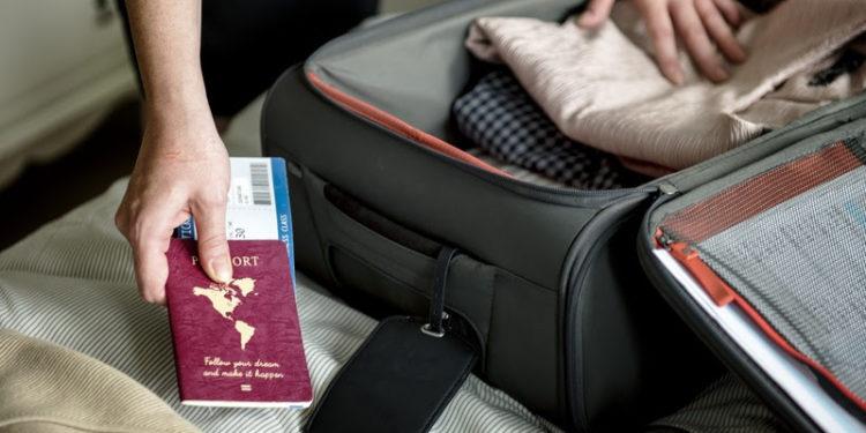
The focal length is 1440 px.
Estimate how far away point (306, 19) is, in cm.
163.8
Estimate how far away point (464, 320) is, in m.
1.123
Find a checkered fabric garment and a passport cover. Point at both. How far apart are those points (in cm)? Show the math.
Checkered fabric garment: pixel (532, 137), depth: about 130.4 cm
Passport cover: pixel (237, 329), depth: about 105.5 cm
Gap in the image plane: about 27.9 cm
Depth gap = 130.4 - 105.5 = 24.9 cm
Distance = sqrt(gap in the image plane^2 + depth gap^2) = sqrt(27.9^2 + 24.9^2) = 37.4 cm
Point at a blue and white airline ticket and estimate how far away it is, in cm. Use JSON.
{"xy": [255, 204], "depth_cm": 111.6}
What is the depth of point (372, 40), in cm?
129.0
